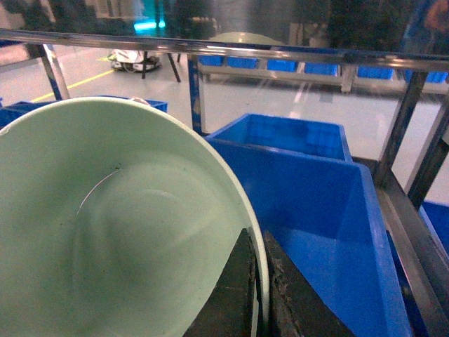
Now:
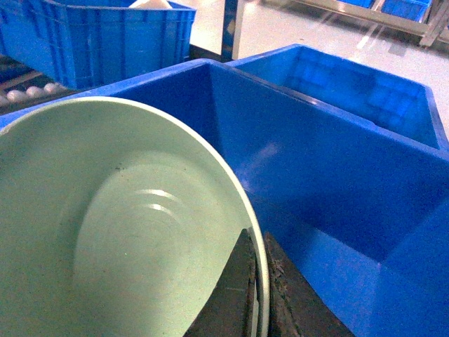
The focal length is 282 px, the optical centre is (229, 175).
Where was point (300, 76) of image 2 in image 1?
[255, 134]
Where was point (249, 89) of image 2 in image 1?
[227, 149]
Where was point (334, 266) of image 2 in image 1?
[307, 248]
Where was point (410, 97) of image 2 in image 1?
[333, 134]
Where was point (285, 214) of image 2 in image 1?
[268, 225]
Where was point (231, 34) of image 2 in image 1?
[198, 113]
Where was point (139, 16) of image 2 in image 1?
hidden
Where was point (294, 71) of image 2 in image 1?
[249, 132]
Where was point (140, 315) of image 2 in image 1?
moved
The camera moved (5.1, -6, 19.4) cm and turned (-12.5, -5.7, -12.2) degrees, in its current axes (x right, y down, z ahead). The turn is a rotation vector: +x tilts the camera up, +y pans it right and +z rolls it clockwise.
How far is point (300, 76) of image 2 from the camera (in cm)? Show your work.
Match in image 1: (255, 134)
Lens distortion: small
With the camera's turn undone = (255, 134) rotated by (12.5, 5.7, 12.2) degrees = (301, 77)
Parallax in x = 301 - 300 = 1 px, too small to triangulate
Depth by eye ~ 72.8 cm
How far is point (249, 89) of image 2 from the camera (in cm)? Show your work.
Match in image 1: (227, 149)
Lens distortion: small
With the camera's turn undone = (227, 149) rotated by (12.5, 5.7, 12.2) degrees = (268, 88)
Parallax in x = 268 - 249 = 19 px
Pixels from centre = 268 - 229 = 39 px
Depth = (focal length * move right - pixels from centre * move ahead) / parallax = (282 * 5.1 - 39 * 19.4) / 19 = (1438.2 - 756.6) / 19 = 681.6 / 19 = 35.9 cm
